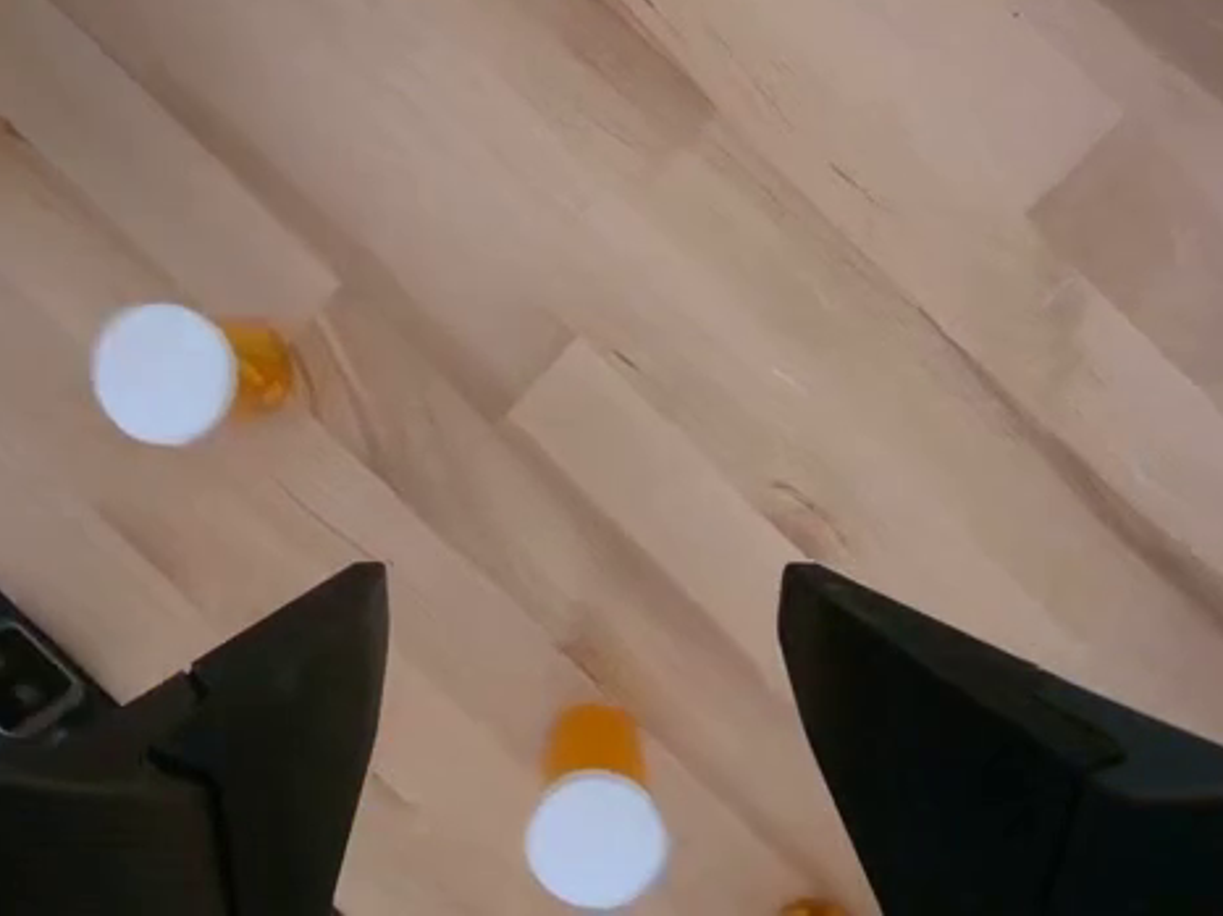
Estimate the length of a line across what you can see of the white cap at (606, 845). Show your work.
Real size ≈ 4.4 cm
Opposite edges: (536, 810), (660, 872)
Apparent size = √((660 − 536)² + (872 − 810)²) = 139 px
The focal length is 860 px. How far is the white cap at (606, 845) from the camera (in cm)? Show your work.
Distance from the camera = focal length × real size / apparent size = 860 × 4.4 / 139 = 27.2 cm
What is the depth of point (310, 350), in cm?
33.1
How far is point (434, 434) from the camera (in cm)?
33.0
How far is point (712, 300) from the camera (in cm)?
31.4
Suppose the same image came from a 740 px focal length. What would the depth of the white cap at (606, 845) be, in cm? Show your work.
Distance from the camera = focal length × real size / apparent size = 740 × 4.4 / 139 = 23.4 cm
